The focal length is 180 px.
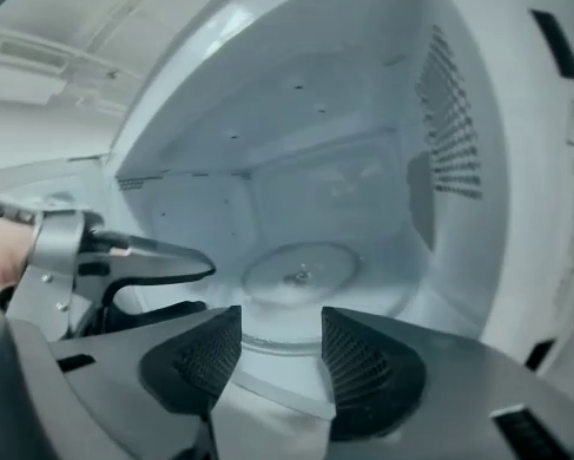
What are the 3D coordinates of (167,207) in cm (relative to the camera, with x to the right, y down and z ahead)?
(-16.5, -3.2, 21.8)

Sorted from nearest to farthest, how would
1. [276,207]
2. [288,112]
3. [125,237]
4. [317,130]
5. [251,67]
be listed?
[251,67] < [125,237] < [288,112] < [317,130] < [276,207]

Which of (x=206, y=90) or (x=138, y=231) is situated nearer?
(x=206, y=90)

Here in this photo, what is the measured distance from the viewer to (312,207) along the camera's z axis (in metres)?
0.335

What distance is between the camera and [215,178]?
0.967 ft

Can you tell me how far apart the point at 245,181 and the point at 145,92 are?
276 millimetres

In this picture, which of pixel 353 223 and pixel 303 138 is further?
pixel 353 223

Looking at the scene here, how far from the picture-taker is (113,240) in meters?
0.095

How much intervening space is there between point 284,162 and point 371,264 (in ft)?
0.763

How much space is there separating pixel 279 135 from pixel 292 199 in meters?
0.136

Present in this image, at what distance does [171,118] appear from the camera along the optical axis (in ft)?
0.309

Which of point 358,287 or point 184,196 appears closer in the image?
point 358,287

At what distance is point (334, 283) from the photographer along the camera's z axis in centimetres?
21.5

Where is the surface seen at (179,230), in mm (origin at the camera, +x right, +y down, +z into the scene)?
(-156, 1, 236)

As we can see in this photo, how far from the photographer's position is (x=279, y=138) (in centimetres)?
25.3

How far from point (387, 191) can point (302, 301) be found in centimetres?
21.4

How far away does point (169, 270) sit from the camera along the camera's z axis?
0.117m

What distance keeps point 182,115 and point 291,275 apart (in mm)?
225

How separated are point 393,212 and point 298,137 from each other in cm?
19.1

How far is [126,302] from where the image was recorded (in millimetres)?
160

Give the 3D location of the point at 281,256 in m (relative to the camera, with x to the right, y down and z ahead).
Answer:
(-0.011, 0.049, 0.328)

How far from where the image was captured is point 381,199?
0.897 ft

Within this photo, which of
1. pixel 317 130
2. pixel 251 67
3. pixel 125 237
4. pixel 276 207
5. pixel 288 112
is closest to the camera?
pixel 251 67
